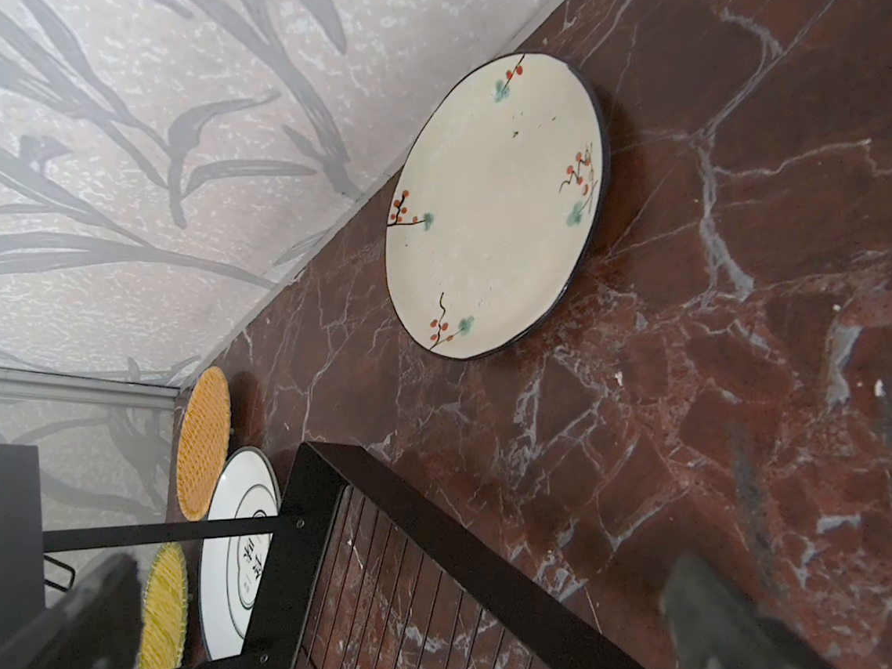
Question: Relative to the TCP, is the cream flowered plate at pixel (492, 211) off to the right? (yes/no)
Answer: Yes

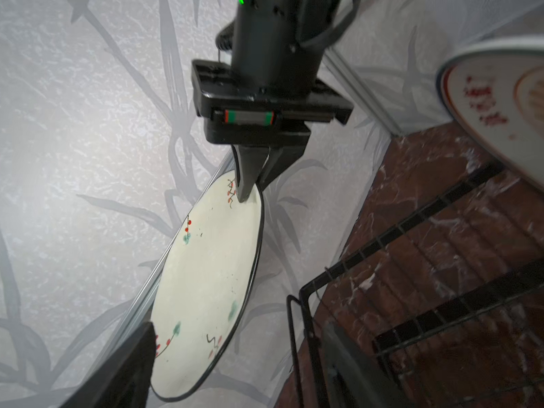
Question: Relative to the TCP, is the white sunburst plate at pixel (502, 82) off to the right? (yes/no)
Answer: Yes

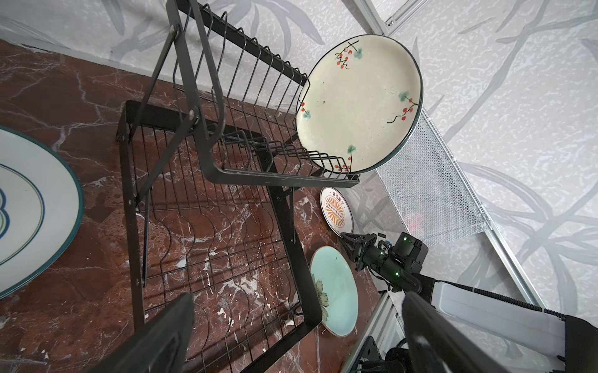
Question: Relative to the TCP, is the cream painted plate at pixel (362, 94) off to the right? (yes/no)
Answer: Yes

